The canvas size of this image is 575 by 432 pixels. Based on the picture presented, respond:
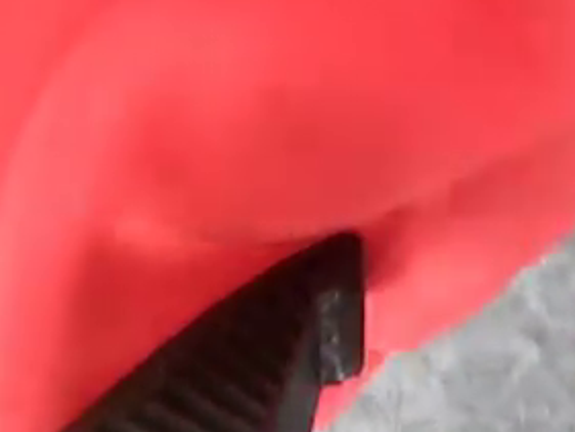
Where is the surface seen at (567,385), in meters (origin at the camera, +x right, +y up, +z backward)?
(0.051, -0.031, -0.167)

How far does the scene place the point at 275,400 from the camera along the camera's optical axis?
0.343 ft

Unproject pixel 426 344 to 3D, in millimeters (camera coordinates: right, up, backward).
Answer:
(25, -23, -166)

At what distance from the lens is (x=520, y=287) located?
0.16m

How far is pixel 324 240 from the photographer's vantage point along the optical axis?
0.14 m

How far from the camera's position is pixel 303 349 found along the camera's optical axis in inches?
4.55

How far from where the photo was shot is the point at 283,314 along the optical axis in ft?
0.39

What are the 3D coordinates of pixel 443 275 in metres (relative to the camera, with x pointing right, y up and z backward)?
(0.024, -0.009, -0.141)

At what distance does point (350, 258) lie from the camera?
5.13 inches

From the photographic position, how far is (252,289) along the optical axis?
122 millimetres

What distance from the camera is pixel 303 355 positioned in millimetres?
115

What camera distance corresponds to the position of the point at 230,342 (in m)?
0.11
